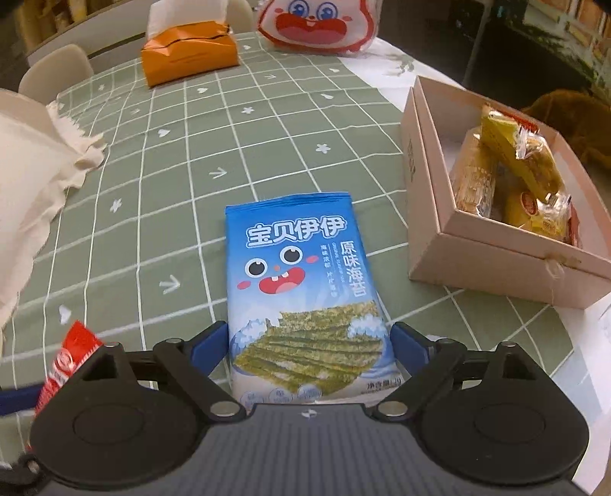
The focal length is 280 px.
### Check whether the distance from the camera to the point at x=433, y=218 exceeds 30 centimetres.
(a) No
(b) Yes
a

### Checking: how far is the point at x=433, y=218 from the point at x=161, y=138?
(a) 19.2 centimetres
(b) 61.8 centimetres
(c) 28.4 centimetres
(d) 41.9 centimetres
c

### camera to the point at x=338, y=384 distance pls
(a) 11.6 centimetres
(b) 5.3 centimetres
a

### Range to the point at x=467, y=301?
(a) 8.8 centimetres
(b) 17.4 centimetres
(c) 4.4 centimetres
b

